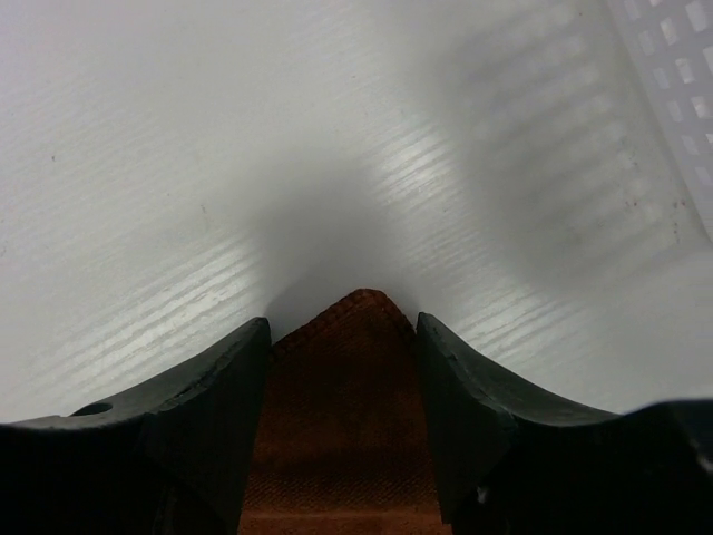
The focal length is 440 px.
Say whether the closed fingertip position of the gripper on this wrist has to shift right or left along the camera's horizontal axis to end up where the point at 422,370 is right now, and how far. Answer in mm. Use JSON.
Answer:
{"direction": "right", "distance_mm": 26}

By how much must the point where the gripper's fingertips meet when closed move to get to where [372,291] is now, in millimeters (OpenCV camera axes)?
(10, -12, 1)

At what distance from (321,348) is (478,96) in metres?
0.098

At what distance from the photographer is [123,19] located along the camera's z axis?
137 millimetres

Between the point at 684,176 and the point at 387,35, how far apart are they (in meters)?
0.112

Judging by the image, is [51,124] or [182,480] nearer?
[182,480]

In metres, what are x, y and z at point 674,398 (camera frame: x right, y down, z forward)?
(0.117, 0.047, 0.161)

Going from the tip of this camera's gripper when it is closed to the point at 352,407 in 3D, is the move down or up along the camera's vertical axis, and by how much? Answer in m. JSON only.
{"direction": "down", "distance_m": 0.027}

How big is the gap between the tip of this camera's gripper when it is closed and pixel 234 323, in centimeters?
3.8

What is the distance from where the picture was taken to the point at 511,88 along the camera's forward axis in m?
0.145

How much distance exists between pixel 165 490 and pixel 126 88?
0.125 m

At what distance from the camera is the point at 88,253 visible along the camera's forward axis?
0.480 ft

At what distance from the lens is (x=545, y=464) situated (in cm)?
5.0

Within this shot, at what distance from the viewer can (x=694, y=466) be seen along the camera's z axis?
3.2 cm

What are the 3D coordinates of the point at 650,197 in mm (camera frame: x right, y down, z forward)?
(101, -25, 151)

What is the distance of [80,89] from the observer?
5.48 inches

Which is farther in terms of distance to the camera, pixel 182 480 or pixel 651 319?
pixel 651 319

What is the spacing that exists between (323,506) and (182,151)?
12.8cm

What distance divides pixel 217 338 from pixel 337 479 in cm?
6.3

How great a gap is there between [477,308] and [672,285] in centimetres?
7.1

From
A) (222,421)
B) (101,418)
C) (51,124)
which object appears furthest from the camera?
(51,124)

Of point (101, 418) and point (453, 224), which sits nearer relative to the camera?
point (101, 418)

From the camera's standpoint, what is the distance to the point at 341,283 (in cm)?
15.1

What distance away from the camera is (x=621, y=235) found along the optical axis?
152 mm

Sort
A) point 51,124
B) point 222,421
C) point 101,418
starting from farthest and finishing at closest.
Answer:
point 51,124, point 222,421, point 101,418

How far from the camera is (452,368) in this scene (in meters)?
0.098

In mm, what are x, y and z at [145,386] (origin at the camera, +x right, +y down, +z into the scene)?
(-43, 23, 89)
